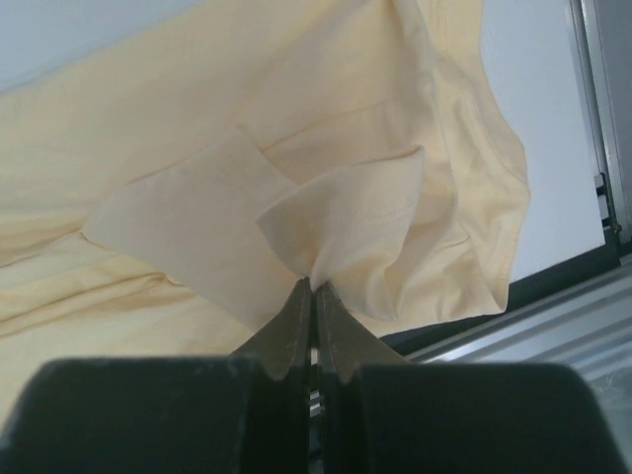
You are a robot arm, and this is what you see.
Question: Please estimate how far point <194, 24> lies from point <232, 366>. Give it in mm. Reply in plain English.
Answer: The straight-line distance between point <194, 24> and point <232, 366> is 260 millimeters.

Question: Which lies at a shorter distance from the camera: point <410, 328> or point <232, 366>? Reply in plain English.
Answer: In the depth comparison of point <410, 328> and point <232, 366>, the closer one is point <232, 366>.

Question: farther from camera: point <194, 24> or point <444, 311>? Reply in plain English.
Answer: From the camera's viewpoint, the farther of point <194, 24> and point <444, 311> is point <444, 311>.

